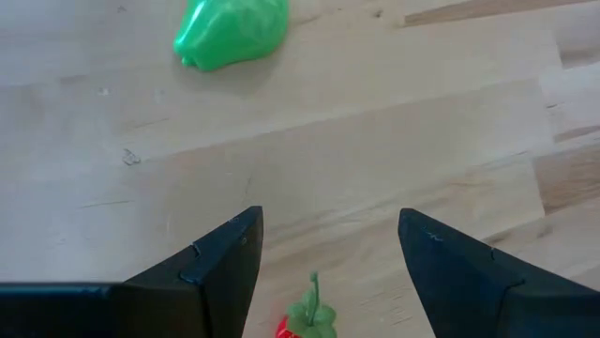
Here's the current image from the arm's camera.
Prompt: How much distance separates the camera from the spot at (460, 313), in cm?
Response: 7.1

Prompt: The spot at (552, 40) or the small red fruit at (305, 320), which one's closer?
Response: small red fruit at (305, 320)

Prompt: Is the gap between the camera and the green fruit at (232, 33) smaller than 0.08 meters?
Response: no

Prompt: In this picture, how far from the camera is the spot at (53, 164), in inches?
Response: 5.3

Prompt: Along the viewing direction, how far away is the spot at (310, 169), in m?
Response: 0.162

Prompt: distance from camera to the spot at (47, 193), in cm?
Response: 13.4

